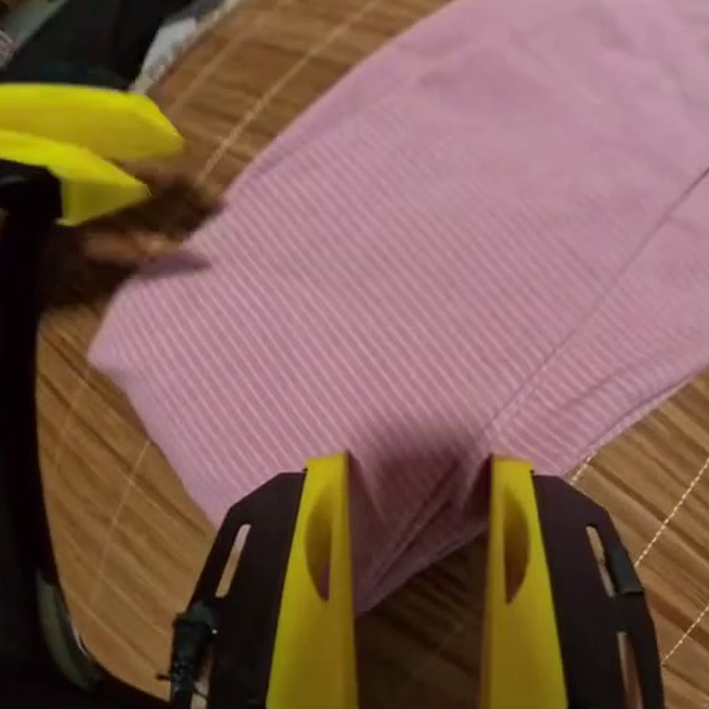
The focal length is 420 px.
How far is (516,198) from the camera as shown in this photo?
0.660 feet

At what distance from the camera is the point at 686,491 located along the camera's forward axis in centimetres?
17.1

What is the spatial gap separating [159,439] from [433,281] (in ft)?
0.586

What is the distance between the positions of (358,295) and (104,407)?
19.1 cm

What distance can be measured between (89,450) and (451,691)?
293mm

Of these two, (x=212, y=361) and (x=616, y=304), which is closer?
(x=616, y=304)

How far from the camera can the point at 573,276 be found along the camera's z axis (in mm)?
185

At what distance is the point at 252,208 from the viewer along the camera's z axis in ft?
0.782

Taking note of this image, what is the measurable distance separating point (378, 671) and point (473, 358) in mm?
187

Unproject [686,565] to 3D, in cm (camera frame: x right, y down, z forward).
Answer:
(18.7, 10.8, 16.2)

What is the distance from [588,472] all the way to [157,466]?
0.257 metres

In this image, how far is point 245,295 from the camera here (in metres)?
0.231

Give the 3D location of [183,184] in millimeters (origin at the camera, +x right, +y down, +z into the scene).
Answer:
(-118, -121, 275)

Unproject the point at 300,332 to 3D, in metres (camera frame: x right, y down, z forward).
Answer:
(-0.028, -0.012, 0.220)

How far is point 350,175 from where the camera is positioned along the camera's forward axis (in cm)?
22.5

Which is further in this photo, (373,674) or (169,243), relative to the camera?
(169,243)

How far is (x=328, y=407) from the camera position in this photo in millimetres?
209

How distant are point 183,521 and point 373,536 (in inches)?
5.03

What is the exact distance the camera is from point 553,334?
7.19 inches

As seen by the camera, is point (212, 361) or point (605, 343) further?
point (212, 361)

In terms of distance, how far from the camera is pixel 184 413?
22.9 centimetres
